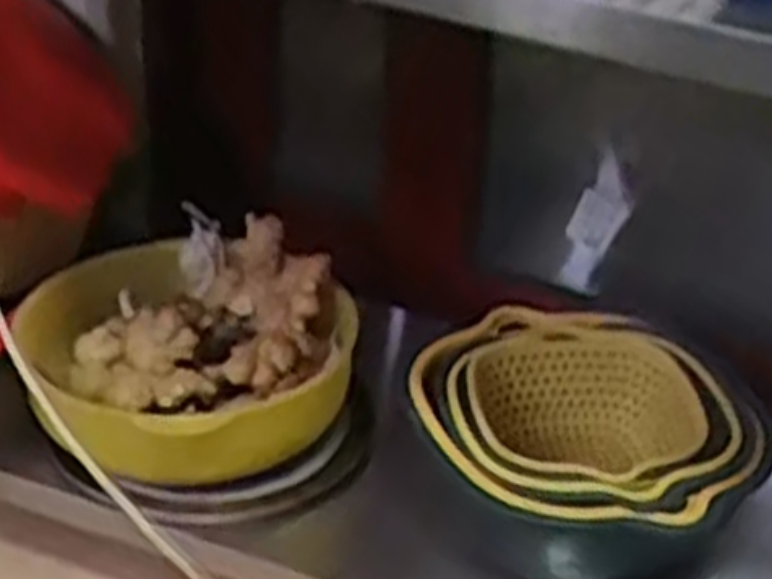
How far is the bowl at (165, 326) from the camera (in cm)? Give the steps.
Endpoints: (38, 387), (357, 304)
Real size ≈ 23.9 cm
Apparent size = √((357 - 38)² + (387 - 304)²) = 330 px
Focal length ≈ 1280 px
Depth = focal length · real size / apparent size = 1280 · 23.9 / 330 = 92.7 cm
